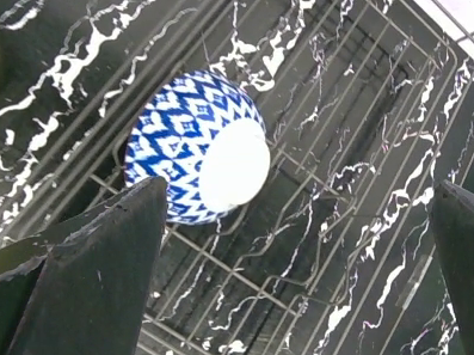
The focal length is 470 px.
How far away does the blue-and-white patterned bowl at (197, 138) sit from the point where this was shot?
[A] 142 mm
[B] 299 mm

B

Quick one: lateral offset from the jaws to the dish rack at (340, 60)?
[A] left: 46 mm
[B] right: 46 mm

B

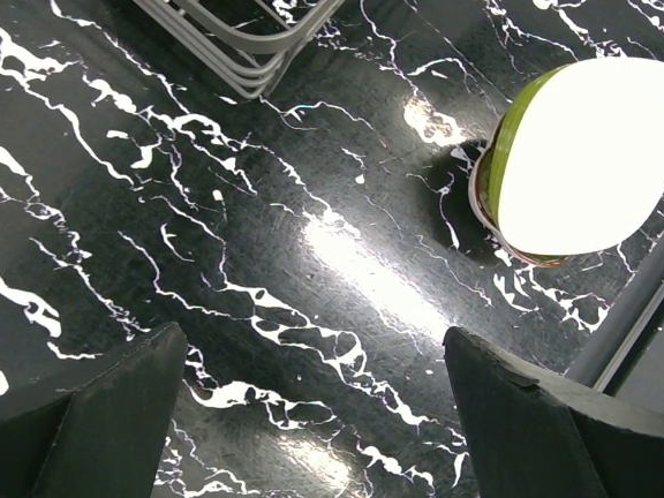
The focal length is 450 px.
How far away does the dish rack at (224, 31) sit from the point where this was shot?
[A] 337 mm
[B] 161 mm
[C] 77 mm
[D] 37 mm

B

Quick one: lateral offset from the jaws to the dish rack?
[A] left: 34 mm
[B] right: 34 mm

A

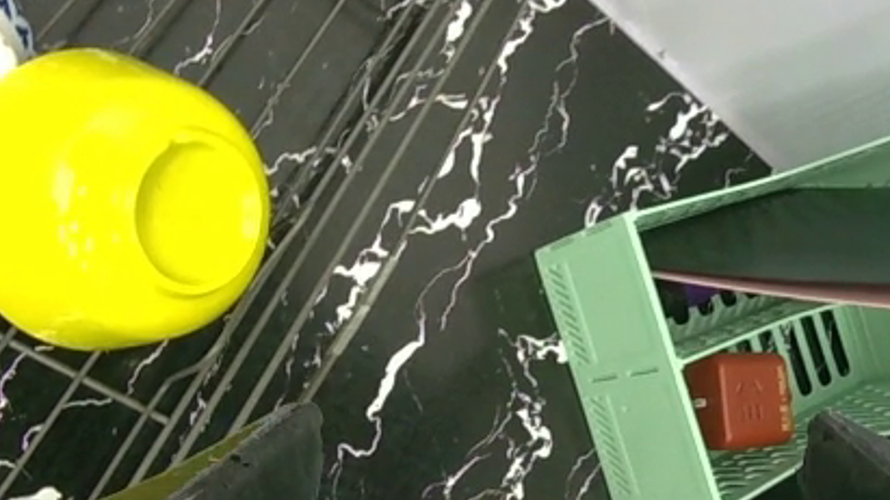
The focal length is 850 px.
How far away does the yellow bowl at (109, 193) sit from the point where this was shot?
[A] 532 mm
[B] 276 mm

B

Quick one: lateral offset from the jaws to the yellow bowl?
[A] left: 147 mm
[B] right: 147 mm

A

